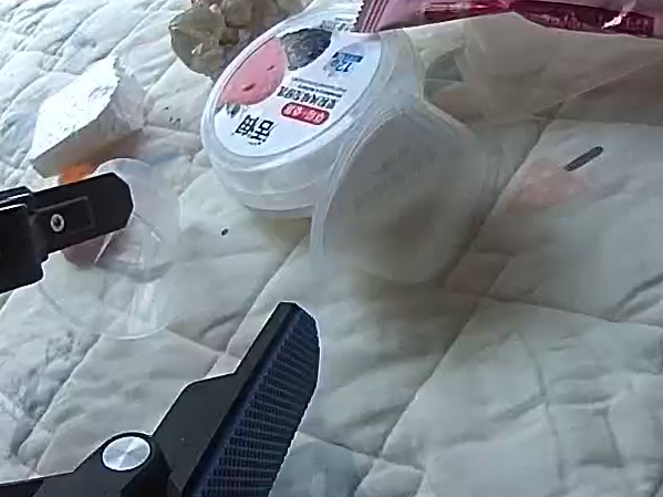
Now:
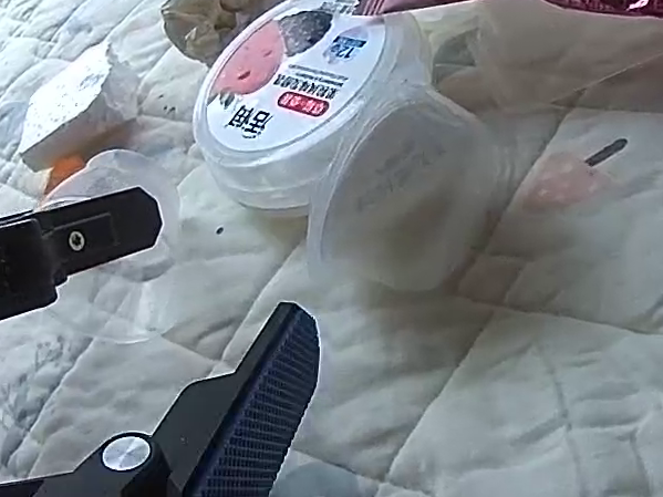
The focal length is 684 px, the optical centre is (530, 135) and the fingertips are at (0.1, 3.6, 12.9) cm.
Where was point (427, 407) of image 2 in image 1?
[419, 389]
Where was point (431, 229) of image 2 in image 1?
[422, 229]
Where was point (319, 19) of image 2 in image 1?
[319, 36]
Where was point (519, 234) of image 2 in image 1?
[503, 233]
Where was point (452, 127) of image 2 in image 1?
[443, 135]
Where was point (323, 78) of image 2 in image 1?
[323, 89]
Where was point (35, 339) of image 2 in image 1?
[46, 335]
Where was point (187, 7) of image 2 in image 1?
[194, 23]
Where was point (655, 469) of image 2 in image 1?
[626, 442]
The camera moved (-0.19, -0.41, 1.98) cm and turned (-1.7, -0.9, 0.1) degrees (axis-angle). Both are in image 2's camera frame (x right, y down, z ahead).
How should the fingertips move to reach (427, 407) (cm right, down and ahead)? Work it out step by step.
In image 1: (419, 389)
Lens distortion: significant, but it mostly cancels in the depth
With the camera's turn undone = (419, 389) rotated by (1.7, 0.9, -0.1) degrees = (432, 366)
Shift in y = 366 - 407 = -41 px
Pixels from centre = 366 - 135 = 231 px
Depth = (focal length * move down - pixels from centre * move ahead) / shift = (684 * (-0.41) - 231 * 1.98) / (-41) = (-280.44 - 457.38) / (-41) = -737.82 / (-41) = 18.0 cm
Right of the camera ≈ -2.9 cm
Down from the camera ≈ 7.7 cm
From the fingertips = (right, down, depth) - fingertips = (-2.9, 7.7, 18.0) - (0.1, 3.6, 12.9) = (-3.0, 4.1, 5.1) cm
Between the fingers? no
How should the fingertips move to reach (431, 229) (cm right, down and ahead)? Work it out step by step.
In image 1: (422, 229)
Lens distortion: small
With the camera's turn undone = (422, 229) rotated by (1.7, 0.9, -0.1) degrees = (434, 208)
Shift in y = 208 - 229 = -21 px
Pixels from centre = 208 - 135 = 73 px
Depth = (focal length * move down - pixels from centre * move ahead) / shift = (684 * (-0.41) - 73 * 1.98) / (-21) = (-280.44 - 144.54) / (-21) = -424.98 / (-21) = 20.2 cm
Right of the camera = (x - centre x) * depth / focal length = (431 - 530) * 20.2 / 684 = -2.9 cm
Down from the camera = (y - centre y) * depth / focal length = (229 - 135) * 20.2 / 684 = 2.8 cm
From the fingertips = (right, down, depth) - fingertips = (-2.9, 2.8, 20.2) - (0.1, 3.6, 12.9) = (-3.0, -0.8, 7.3) cm
Between the fingers? no
